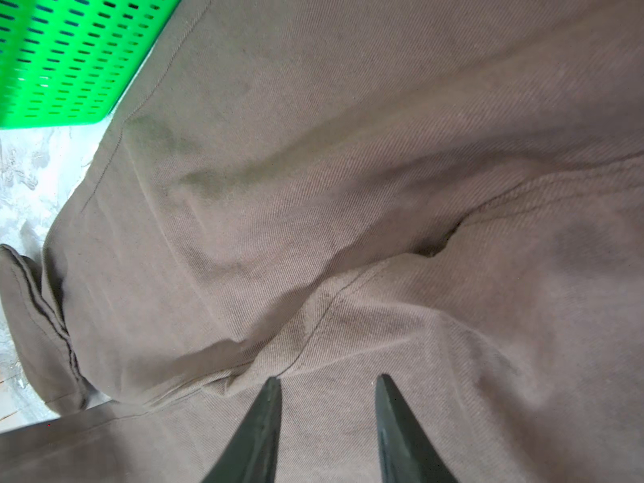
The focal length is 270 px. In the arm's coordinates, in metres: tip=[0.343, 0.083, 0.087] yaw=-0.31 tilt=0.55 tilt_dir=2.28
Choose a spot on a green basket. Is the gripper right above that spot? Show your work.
Green basket: pixel (42, 62)
Going straight down, the gripper lands at: (379, 309)
Gap right in the image ~ -0.184 m
Gap up in the image ~ 0.131 m
Image right, in the arm's axes = (cos(yaw), sin(yaw)) = (cos(-0.31), sin(-0.31)) = (0.952, -0.305)
Image up, in the arm's axes = (-sin(yaw), cos(yaw)) = (0.305, 0.952)
Move = gap right * image right + gap up * image up = -0.184 * (0.952, -0.305) + 0.131 * (0.305, 0.952) = (-0.135, 0.181) m
New position = tip + move = (0.343, 0.083) + (-0.135, 0.181) = (0.208, 0.264) m
Length of the move = sqrt((-0.135)**2 + 0.181**2) = 0.226 m
Lined up (within 0.02 m)? 0.226 >= 0.02, so no
